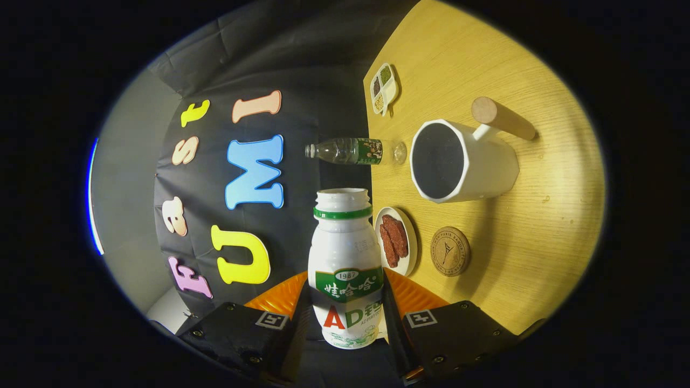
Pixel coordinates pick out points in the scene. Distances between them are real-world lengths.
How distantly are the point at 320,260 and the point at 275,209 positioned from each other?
0.627 metres

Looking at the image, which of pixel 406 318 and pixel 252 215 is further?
pixel 252 215

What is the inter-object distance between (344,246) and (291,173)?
25.04 inches

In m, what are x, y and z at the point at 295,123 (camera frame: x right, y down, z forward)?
(-0.235, -0.385, 0.671)

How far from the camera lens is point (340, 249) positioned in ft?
0.336

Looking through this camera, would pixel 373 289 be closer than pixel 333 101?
Yes

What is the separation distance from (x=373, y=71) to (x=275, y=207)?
2.407ft

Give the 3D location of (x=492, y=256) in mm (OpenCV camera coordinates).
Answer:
(155, 69, 135)

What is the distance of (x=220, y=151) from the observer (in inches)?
24.89

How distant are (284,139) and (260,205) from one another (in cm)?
32.9

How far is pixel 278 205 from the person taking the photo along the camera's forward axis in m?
0.667

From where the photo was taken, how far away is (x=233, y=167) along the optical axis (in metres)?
0.644

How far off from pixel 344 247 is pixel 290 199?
0.618 meters

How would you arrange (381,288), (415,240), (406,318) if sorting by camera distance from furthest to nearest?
(415,240)
(381,288)
(406,318)

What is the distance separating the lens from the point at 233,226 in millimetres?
642

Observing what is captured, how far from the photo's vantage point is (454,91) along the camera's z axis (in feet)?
0.570

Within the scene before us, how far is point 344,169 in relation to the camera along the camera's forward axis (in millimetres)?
701

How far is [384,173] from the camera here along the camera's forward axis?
0.476 metres

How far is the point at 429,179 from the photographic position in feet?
0.434

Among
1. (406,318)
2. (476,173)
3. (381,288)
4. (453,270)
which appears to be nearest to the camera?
(406,318)

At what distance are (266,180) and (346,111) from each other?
48.8 centimetres

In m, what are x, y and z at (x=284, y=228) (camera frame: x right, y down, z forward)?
(-0.262, 0.129, 0.670)

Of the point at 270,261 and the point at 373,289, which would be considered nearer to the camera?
the point at 373,289
